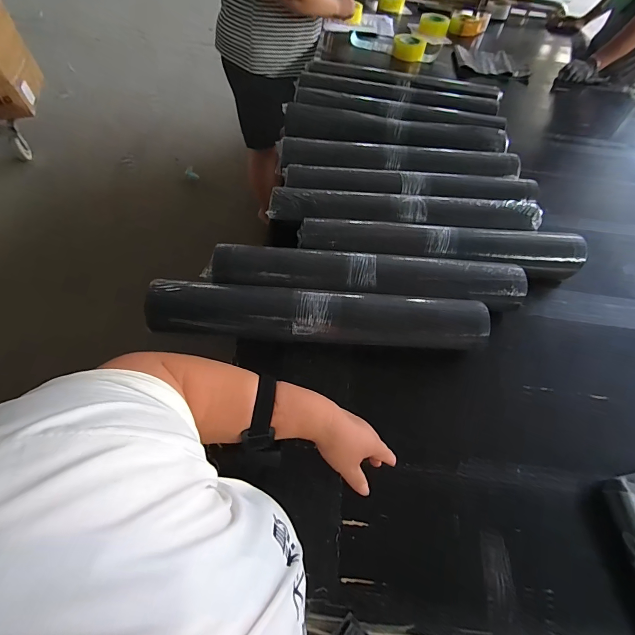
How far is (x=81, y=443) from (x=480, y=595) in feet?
1.79

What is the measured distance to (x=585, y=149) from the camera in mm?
1092

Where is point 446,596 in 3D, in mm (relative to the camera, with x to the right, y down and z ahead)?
(171, 370, 468)

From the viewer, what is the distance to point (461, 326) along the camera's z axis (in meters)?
0.61

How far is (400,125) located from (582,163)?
619 mm

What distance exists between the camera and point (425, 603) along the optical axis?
46.2cm

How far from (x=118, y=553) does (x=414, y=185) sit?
0.84 metres

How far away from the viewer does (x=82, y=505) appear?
0.447ft

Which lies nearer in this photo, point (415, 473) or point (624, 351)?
point (415, 473)

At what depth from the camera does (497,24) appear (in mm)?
1710

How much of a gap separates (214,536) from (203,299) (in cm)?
48.6

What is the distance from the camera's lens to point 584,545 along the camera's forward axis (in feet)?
1.63

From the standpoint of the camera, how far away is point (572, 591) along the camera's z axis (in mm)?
471

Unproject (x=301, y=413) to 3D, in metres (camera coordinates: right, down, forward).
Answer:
(-0.018, 0.106, 0.390)

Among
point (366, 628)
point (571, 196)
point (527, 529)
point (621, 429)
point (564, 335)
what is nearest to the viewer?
point (366, 628)

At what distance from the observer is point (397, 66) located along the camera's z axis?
54.44 inches

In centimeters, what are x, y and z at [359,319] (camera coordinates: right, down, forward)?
(7.1, 0.4, 60.0)

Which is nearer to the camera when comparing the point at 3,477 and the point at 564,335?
the point at 3,477

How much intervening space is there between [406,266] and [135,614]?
0.61 metres

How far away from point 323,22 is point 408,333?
1472 mm

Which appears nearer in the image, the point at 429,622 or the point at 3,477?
the point at 3,477

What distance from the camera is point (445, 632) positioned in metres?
0.45

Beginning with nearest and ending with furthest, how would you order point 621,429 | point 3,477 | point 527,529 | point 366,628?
point 3,477 < point 366,628 < point 527,529 < point 621,429
